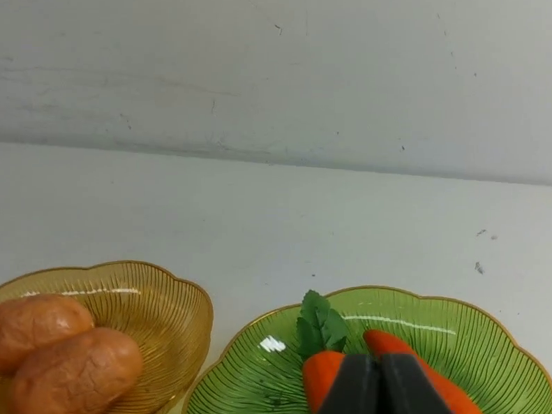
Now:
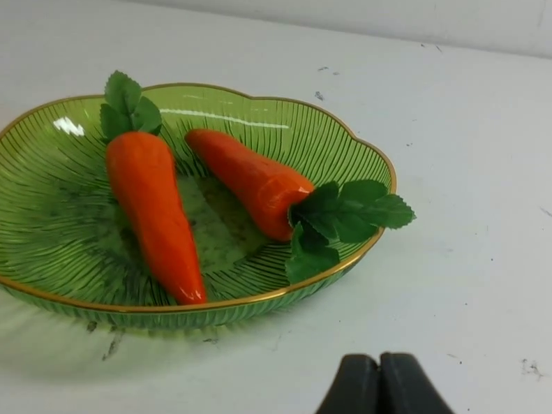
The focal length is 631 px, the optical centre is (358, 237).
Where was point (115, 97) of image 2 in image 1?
[309, 312]
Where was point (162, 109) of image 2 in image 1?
[345, 317]
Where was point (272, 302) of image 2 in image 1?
out of view
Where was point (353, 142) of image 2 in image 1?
[515, 350]
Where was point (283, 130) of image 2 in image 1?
[449, 335]
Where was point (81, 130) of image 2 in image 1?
[282, 345]
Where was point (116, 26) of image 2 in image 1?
[299, 196]
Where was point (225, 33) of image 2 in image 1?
[391, 196]
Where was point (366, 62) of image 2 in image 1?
[522, 220]
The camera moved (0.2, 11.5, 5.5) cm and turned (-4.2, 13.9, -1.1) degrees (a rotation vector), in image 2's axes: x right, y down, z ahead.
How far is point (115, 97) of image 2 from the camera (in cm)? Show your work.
In image 1: (309, 312)
Lens distortion: small
With the camera's turn undone = (309, 312) rotated by (4.2, -13.9, 1.1) degrees = (148, 265)
Disparity in y = 265 - 97 = 168 px
Pixels from centre = 265 - 237 = 28 px
Depth = (focal length × move down - pixels from centre × move ahead) / disparity = (631 × 11.5 - 28 × 5.5) / 168 = (7256.5 - 154) / 168 = 7102.5 / 168 = 42.3 cm
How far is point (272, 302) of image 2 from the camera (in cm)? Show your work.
In image 1: out of view, so can't triangulate
Depth ≈ 30.3 cm
